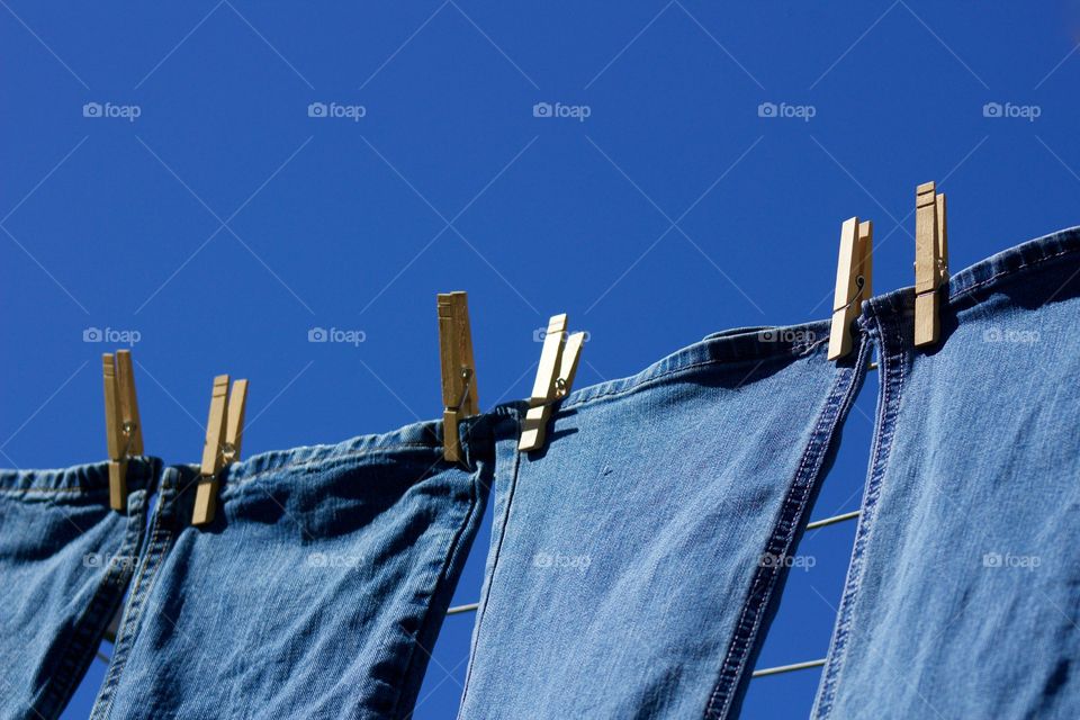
Q: Which is closer to the camera if you compare the wooden clothespin @ (456, 370) and pixel (1022, 267)?
A: pixel (1022, 267) B: the wooden clothespin @ (456, 370)
A: A
Q: Does pixel (975, 581) sit beyond the 40 cm mark from the camera?
A: Yes B: No
A: A
Q: What is the distance between the camera and pixel (750, 536)?
A: 141.1 cm B: 83.2 cm
A: B
Q: What's the depth to pixel (537, 572)?
A: 89.5 cm B: 48.3 cm C: 26.1 cm D: 14.1 cm
A: A
